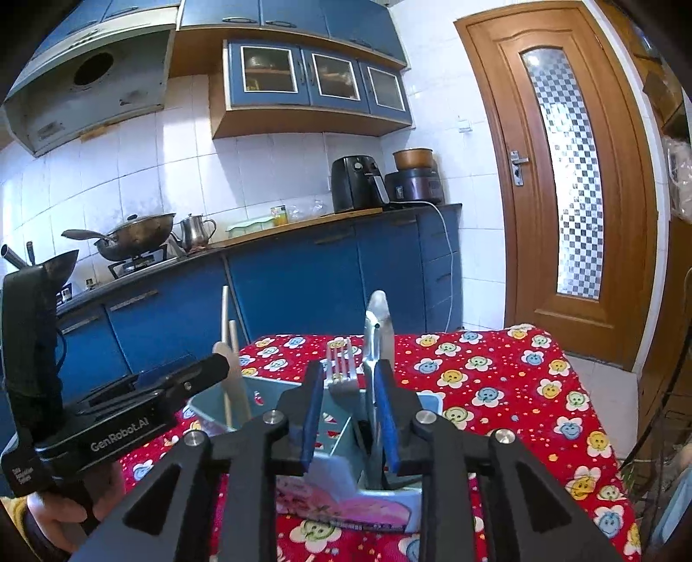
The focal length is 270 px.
Checking: how far is the spot at (510,267) from my camera right now? Don't use digits. one hundred twenty-two centimetres
Could you check which is nearer to the camera, the spot at (489,130) or the spot at (275,469)? the spot at (275,469)
From where this photo was taken, how far away is the spot at (502,106)? Don't use digits. ninety centimetres
Looking at this photo, what's the depth of the spot at (204,98)? Don't use digits. eighty-eight centimetres
What's the distance to the spot at (479,203) from the camera position? Don't use digits. one hundred twenty-five centimetres
